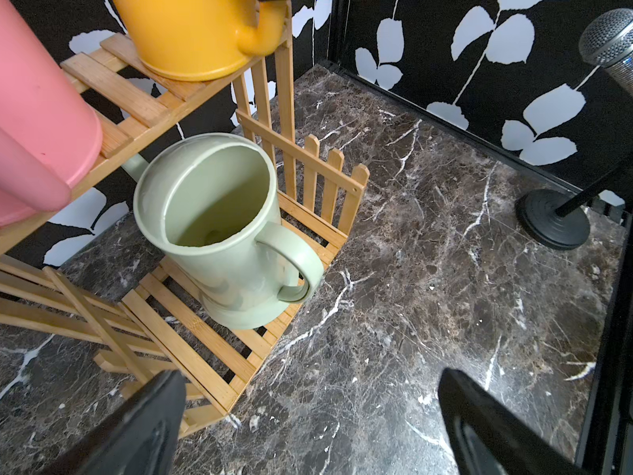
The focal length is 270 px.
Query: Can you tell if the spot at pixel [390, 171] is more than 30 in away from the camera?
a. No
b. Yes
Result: a. No
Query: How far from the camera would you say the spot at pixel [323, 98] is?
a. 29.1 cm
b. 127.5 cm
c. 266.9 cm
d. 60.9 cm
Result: d. 60.9 cm
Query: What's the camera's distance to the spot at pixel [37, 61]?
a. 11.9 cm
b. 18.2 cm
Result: a. 11.9 cm
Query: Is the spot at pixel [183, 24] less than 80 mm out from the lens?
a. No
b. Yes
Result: a. No
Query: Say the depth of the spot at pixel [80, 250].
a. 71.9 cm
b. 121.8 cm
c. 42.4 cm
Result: c. 42.4 cm
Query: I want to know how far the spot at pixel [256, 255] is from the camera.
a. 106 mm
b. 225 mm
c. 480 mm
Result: b. 225 mm
